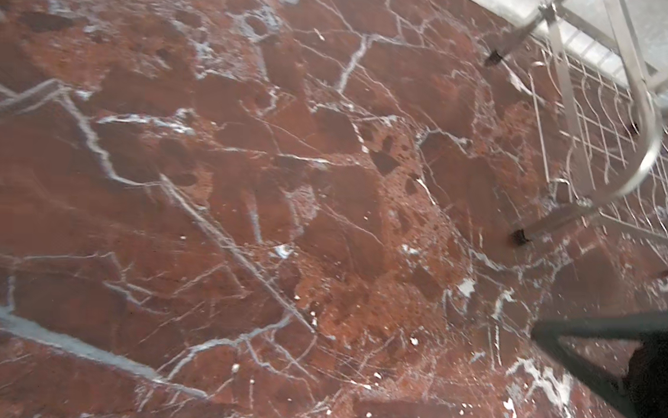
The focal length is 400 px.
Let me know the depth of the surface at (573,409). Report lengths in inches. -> 14
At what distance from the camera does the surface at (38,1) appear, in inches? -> 11
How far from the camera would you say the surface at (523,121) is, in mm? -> 483
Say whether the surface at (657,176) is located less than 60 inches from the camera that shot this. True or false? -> True
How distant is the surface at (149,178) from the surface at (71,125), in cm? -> 5
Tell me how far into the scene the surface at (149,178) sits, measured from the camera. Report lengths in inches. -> 11
